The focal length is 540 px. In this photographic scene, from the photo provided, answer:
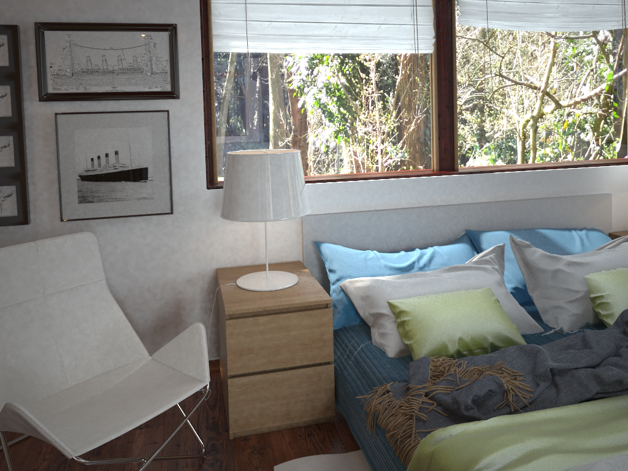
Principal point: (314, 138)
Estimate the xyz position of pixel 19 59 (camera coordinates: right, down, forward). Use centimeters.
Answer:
(-132, -35, 240)

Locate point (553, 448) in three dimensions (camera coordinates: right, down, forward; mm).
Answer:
(609, 789, 1360)

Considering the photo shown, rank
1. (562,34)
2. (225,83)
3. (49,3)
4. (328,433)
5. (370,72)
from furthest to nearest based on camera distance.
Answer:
(562,34) → (370,72) → (225,83) → (49,3) → (328,433)

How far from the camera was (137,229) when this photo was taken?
8.46ft

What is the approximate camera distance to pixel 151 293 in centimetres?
260

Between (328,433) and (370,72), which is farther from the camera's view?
(370,72)

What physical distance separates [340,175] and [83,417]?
5.44 ft

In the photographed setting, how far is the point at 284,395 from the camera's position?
212cm

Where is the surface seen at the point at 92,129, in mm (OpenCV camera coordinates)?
(-1024, -43, 2478)

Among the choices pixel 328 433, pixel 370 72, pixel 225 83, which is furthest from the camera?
pixel 370 72

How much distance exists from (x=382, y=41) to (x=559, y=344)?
169 cm

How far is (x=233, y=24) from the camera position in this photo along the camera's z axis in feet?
9.01

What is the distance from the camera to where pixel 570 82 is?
3276mm

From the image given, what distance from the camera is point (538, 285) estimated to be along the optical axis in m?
2.48

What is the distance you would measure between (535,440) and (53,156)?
2206 mm

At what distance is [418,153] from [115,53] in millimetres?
1694

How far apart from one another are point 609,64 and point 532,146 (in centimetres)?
74

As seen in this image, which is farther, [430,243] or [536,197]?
[536,197]

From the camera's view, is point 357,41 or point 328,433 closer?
point 328,433

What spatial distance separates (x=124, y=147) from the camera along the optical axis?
2514mm

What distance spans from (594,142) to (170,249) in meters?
2.60

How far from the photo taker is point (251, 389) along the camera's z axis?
82.2 inches

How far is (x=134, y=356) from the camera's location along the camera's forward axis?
6.97 ft
